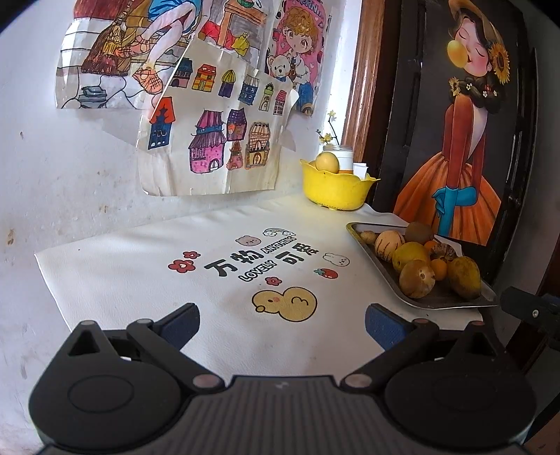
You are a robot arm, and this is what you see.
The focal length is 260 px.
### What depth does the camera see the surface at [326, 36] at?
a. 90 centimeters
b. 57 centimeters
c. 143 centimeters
b.

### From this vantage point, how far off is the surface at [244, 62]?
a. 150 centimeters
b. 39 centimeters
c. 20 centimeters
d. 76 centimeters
b.

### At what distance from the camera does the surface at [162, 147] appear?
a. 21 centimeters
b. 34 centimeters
b.

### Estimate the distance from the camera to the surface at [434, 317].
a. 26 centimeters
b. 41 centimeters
a.

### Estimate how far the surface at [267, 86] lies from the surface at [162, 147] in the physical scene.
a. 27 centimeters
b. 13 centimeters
a.

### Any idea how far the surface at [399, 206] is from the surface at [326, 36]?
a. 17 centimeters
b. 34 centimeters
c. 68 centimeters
c.

